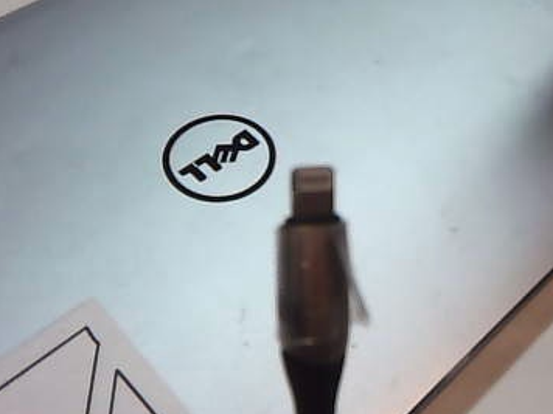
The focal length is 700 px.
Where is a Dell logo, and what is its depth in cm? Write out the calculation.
Pixel: (219, 157)
Endpoints: (163, 158), (274, 158)
Apparent size = 274 - 163 = 111 px
Actual size ≈ 3.9 cm
Depth = focal length * actual size / apparent size = 700 * 3.9 / 111 = 24.6 cm
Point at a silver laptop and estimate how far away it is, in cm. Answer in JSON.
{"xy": [98, 146], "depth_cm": 25.5}
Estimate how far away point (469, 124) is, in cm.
27.8
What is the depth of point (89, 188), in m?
0.245
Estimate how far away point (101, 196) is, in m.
0.243
